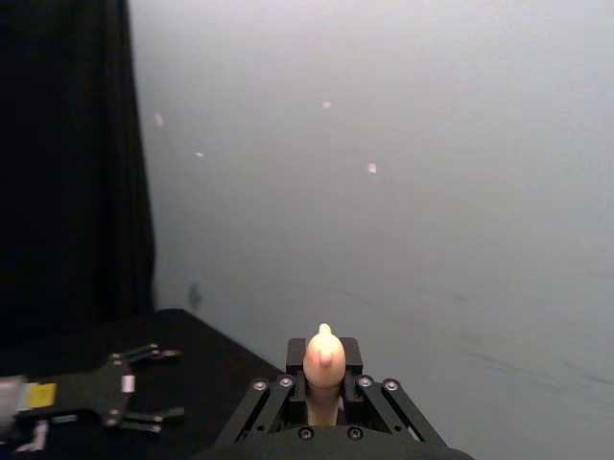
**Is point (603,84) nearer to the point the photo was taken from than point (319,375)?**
no

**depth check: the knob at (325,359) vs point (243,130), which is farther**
point (243,130)

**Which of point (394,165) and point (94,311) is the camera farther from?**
point (94,311)

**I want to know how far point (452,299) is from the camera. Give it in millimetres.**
428

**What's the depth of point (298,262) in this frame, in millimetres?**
606

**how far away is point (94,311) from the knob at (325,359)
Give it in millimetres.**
1022

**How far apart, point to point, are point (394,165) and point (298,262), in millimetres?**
229

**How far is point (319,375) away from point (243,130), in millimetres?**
588

